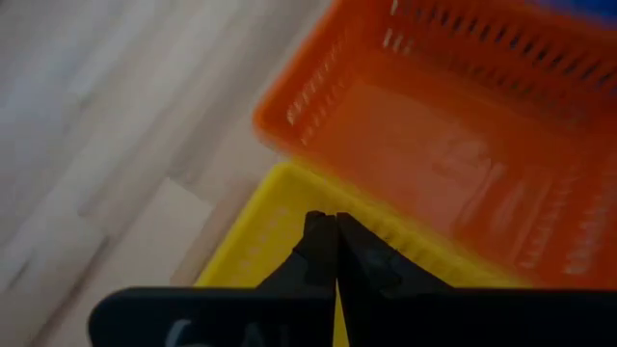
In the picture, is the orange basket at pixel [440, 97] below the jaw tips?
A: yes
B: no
B
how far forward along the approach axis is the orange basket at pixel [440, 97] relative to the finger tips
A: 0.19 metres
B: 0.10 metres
B
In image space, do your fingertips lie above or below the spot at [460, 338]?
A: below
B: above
B
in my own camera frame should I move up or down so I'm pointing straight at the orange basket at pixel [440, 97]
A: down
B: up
B
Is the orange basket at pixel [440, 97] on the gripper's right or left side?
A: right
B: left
A
